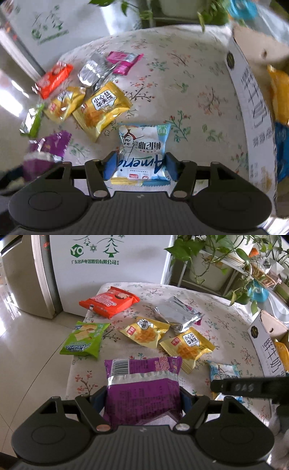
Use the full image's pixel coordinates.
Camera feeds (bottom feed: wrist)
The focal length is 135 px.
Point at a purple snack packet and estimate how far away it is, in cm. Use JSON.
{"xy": [142, 379], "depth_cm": 12.5}
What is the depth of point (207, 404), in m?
0.083
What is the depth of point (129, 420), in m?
0.106
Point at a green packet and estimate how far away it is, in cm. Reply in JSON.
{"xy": [83, 341], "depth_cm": 20.0}
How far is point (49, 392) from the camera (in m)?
0.424
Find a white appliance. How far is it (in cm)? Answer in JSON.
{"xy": [108, 258], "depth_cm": 36.1}
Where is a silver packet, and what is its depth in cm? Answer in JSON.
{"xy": [176, 314], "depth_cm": 24.3}
